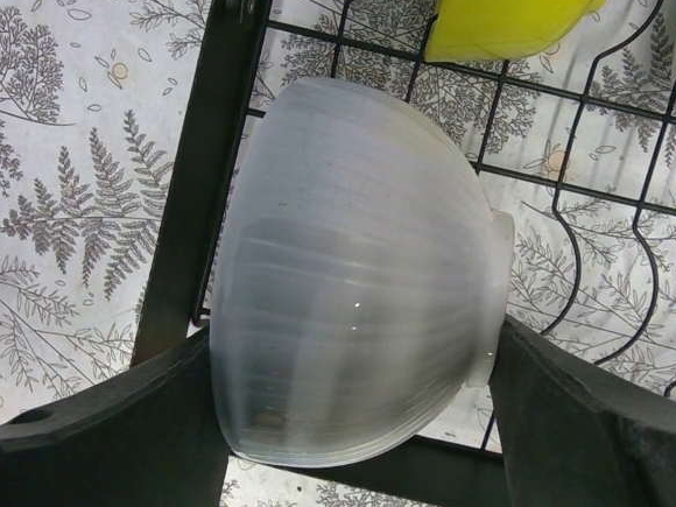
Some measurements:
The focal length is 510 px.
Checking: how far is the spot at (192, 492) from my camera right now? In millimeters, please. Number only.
105

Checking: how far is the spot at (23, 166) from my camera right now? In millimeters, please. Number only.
254

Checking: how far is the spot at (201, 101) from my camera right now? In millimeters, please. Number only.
173

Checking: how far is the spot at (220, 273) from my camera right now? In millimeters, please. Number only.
108

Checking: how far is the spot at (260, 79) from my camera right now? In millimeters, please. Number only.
240

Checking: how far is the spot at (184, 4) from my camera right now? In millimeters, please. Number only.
241

